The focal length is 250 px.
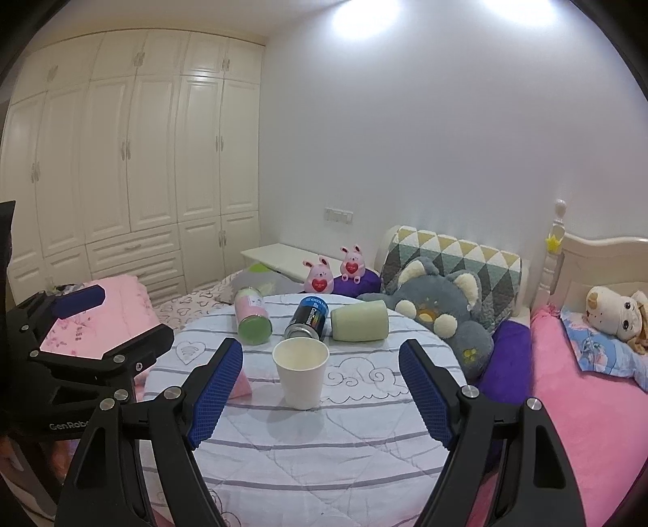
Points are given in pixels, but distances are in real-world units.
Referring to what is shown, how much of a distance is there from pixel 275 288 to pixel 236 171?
124.9cm

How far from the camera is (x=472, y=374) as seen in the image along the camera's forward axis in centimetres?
68.9

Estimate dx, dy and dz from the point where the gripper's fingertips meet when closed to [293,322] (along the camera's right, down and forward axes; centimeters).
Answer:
(-4.7, 4.4, 30.4)

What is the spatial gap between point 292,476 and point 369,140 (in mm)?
1523

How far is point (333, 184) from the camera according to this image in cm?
157.0

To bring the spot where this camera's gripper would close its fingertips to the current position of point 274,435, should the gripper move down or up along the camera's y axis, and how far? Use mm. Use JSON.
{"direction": "down", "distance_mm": 166}

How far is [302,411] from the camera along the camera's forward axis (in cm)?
31.3

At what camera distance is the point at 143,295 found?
3.594 feet

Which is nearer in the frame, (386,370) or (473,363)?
(386,370)

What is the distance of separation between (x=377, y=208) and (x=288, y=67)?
1.443 metres

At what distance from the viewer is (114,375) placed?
0.083 metres

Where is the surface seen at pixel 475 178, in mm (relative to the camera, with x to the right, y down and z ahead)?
(746, -469, 956)

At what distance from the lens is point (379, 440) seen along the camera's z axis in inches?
10.35

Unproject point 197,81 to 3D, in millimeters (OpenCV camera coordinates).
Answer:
(-985, -1592, 1375)

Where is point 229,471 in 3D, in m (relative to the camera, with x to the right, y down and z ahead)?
(-0.103, 0.224, 0.209)

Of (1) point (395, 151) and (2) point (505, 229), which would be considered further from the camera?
(1) point (395, 151)

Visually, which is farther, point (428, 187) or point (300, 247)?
point (300, 247)

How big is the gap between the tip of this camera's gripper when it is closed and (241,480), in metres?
0.223

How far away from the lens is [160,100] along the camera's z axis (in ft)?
4.063

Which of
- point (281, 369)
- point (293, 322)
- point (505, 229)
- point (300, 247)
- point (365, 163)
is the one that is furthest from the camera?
point (300, 247)

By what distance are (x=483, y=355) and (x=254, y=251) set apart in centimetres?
167.0

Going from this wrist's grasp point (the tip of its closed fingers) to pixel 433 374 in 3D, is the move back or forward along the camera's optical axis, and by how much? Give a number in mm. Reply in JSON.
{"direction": "back", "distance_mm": 44}

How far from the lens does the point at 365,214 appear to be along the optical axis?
147.1 centimetres

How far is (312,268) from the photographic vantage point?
0.947m

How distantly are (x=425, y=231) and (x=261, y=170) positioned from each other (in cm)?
155.3

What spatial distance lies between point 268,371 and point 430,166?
3.957 ft

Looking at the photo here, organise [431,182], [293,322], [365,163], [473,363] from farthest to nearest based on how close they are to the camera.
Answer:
[365,163] > [431,182] > [473,363] > [293,322]
